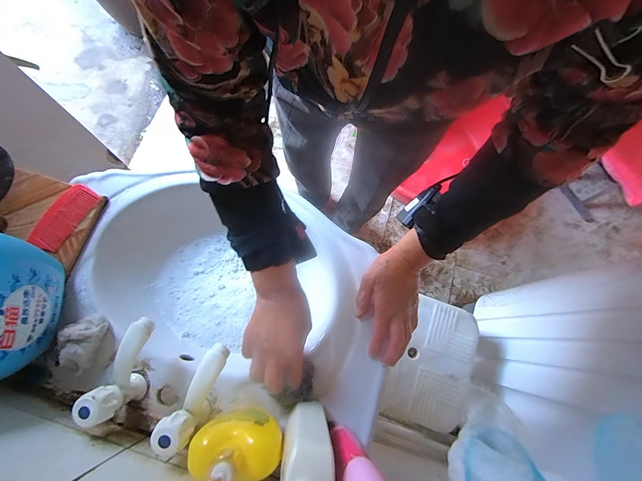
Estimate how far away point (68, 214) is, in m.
0.48
